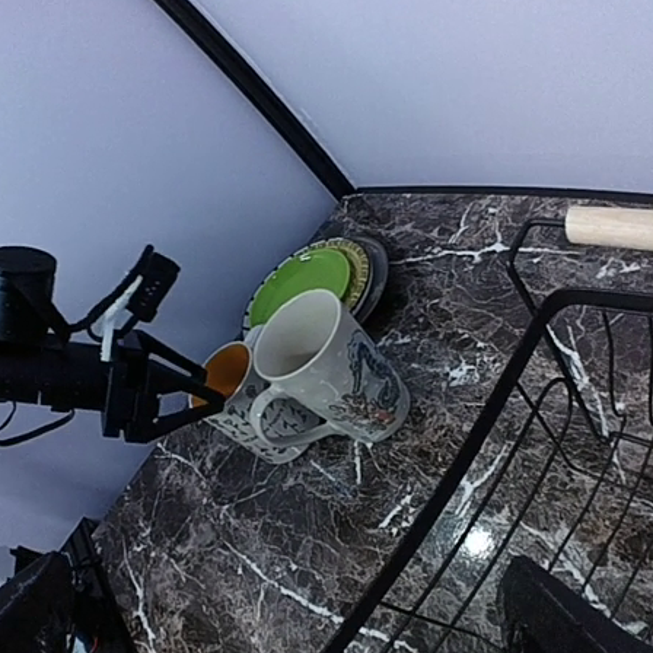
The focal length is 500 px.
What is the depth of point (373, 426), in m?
0.447
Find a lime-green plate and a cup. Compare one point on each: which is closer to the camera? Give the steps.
Lime-green plate: at (322, 267), depth ≈ 63.7 cm
Cup: at (319, 362), depth ≈ 38.4 cm
Depths: 38.4 < 63.7
Closer to the camera: cup
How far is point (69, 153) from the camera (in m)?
0.628
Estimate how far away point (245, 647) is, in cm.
41.2
